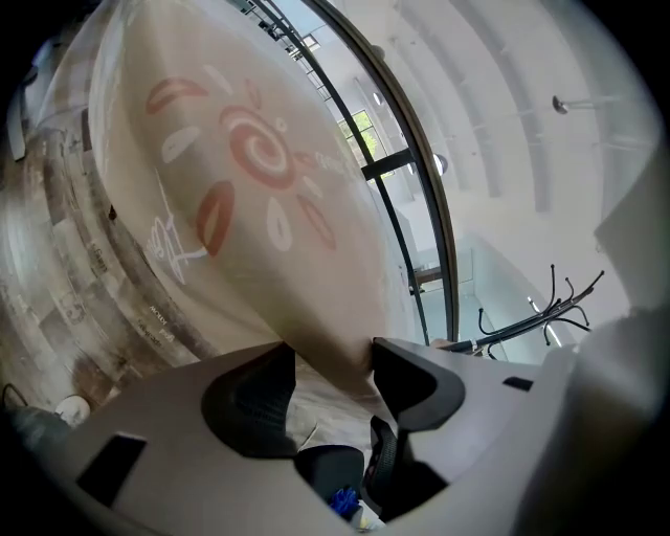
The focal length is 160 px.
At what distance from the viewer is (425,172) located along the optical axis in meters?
0.49

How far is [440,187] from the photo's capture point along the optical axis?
0.50 metres

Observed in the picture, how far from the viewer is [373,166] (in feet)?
1.87
